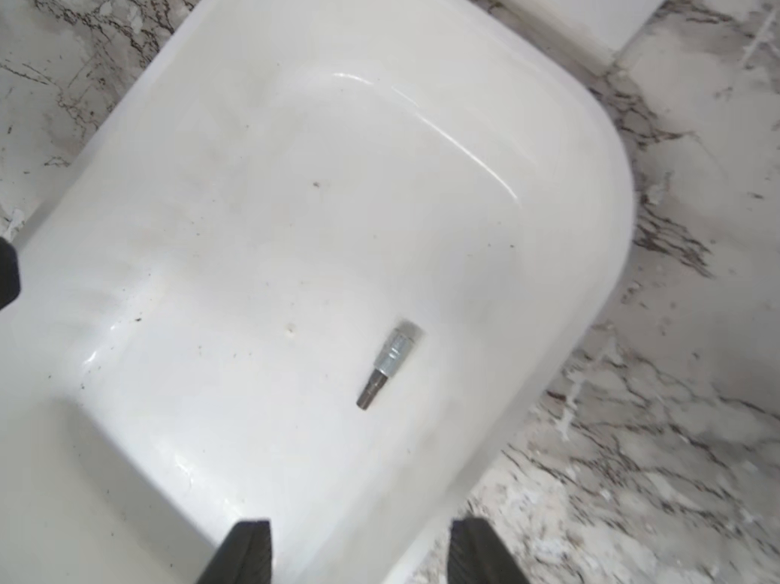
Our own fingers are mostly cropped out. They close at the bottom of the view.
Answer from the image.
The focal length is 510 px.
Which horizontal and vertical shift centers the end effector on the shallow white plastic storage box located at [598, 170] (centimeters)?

Right by 7.8 centimetres, up by 4.2 centimetres.

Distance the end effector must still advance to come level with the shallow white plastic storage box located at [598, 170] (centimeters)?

About 9.3 centimetres.

